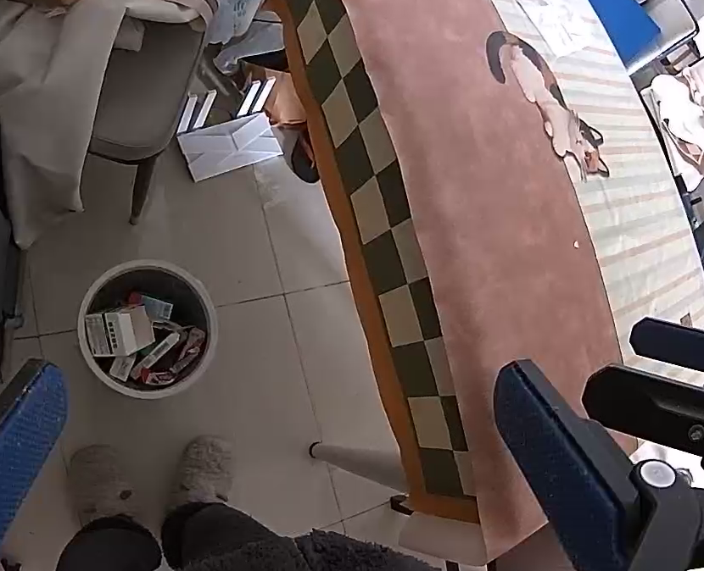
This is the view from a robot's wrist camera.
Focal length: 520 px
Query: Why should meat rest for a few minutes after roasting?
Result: Resting helps the meat keep more of its juices when it is cut.
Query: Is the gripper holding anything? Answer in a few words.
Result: No, nothing.
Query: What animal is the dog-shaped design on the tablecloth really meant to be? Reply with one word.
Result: Cat
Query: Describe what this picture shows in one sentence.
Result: A view from above shows a covered table with a cat design on it, a bin of small boxes and other items on a tiled floor, a chair, and someone's feet in fuzzy slippers.
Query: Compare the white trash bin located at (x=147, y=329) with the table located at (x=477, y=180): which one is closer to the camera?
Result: The table, I think.
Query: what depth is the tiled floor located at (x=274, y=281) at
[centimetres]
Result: It's 125.0 cm away.
